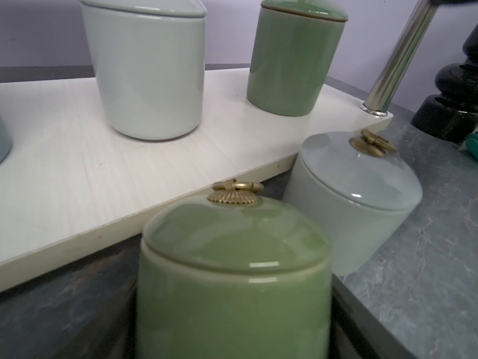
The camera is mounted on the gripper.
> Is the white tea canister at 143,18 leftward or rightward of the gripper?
Left
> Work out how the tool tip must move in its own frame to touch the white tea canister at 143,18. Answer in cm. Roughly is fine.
Left: 4cm; up: 10cm; forward: 6cm
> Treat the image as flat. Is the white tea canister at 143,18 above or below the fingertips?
Above
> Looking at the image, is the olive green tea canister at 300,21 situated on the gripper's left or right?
Right
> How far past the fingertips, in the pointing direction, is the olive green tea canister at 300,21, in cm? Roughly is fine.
Roughly 14cm
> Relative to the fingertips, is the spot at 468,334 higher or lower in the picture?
Lower
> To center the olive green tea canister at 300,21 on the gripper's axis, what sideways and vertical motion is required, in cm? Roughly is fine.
Right: 6cm; up: 11cm
